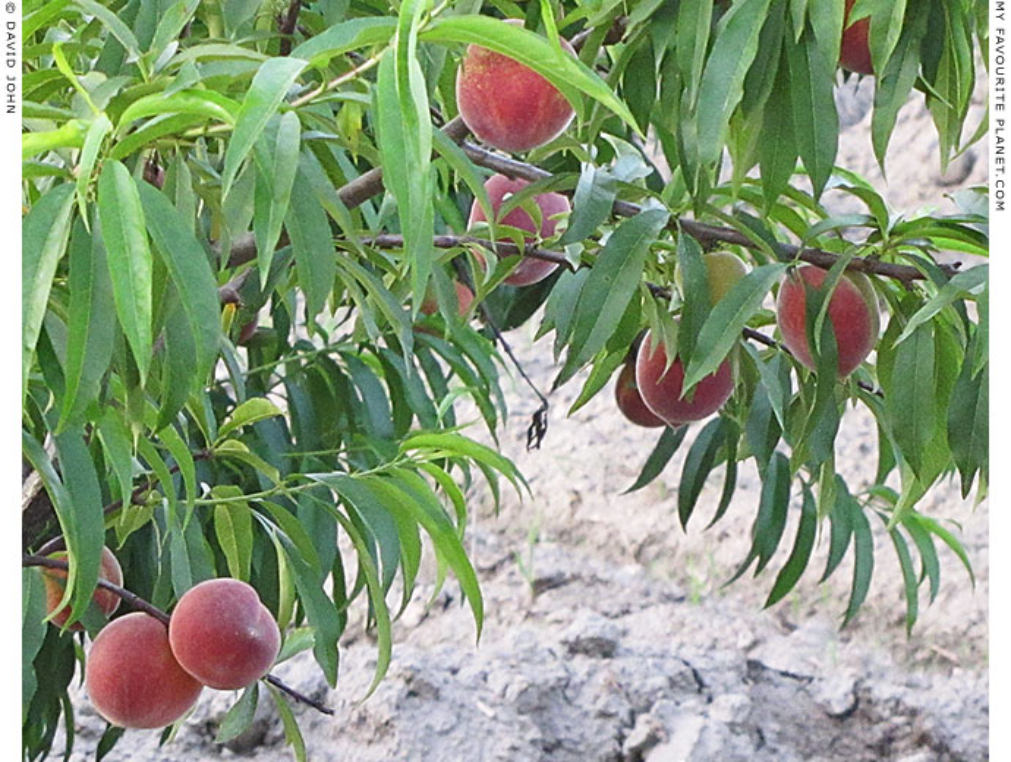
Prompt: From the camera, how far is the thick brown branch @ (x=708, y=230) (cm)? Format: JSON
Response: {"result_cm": 132.1}

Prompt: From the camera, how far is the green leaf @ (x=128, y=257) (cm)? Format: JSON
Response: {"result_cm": 98.3}

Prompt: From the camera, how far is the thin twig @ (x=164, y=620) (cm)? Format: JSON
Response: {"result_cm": 140.4}

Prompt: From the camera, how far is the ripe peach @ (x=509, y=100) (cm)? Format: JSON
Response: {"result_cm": 117.8}

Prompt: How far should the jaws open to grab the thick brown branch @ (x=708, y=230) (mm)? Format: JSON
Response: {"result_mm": 11}

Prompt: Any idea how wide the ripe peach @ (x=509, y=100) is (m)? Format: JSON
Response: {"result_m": 0.067}

